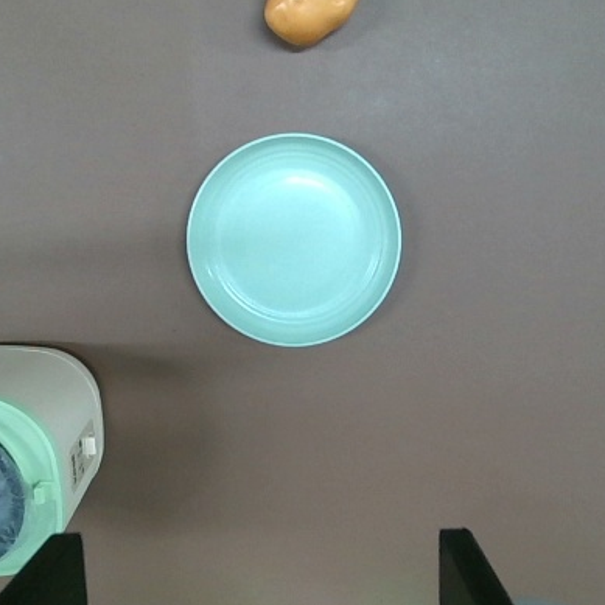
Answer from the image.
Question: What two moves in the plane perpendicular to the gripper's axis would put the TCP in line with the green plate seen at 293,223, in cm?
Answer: 0.4 cm left, 9.0 cm up

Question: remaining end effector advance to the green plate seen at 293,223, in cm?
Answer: 43.1 cm

